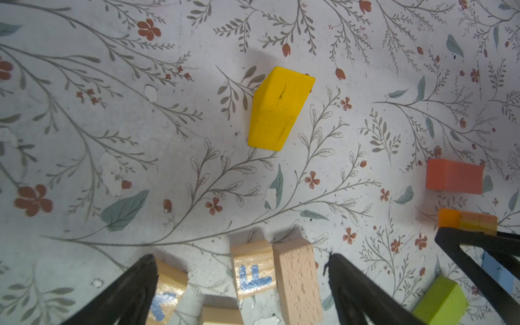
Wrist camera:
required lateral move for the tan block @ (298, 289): Right
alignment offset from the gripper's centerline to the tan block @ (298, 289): Right: 4 cm, down: 6 cm
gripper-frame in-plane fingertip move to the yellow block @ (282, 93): Right: 3 cm, up: 7 cm
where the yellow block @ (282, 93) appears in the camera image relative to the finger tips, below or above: Above
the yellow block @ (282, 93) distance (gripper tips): 10 cm
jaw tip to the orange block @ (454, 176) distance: 23 cm
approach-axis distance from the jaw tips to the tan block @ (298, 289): 2 cm
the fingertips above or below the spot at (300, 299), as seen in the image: Above
